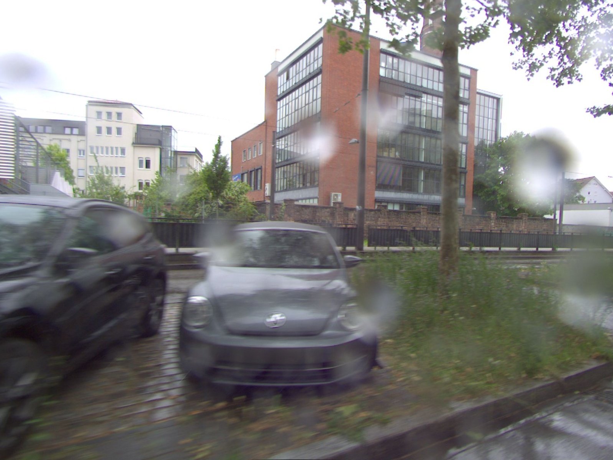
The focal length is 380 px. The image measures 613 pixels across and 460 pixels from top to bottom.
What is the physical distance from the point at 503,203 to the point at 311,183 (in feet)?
96.7

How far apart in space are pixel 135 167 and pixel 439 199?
252 feet

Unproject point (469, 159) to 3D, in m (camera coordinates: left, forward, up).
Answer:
(-17.78, 41.61, 7.42)

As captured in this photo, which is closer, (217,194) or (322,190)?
(217,194)

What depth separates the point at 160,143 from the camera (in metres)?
74.9

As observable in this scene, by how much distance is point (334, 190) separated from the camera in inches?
1279

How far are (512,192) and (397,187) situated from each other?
63.7ft

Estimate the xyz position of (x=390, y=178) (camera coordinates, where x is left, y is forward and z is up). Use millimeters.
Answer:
(-8006, 36319, 4698)

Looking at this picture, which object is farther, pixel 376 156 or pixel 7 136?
pixel 376 156

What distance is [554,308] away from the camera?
5036 millimetres

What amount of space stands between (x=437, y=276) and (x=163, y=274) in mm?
4413

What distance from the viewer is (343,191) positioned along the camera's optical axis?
3373 cm

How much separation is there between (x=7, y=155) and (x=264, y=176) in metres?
26.4

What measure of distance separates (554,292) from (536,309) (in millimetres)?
339

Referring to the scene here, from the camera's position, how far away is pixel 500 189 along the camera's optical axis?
42.1 m

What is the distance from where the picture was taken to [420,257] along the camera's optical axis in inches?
272

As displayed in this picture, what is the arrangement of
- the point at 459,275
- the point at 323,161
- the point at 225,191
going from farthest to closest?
the point at 323,161 → the point at 225,191 → the point at 459,275

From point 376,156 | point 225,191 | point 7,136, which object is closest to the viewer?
point 7,136

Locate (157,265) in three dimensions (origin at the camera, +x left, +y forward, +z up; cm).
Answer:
(211, 528, -48)

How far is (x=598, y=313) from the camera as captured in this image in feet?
17.2

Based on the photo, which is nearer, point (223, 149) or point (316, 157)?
point (223, 149)

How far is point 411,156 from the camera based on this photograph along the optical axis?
37528 mm

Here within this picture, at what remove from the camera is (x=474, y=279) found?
588 cm
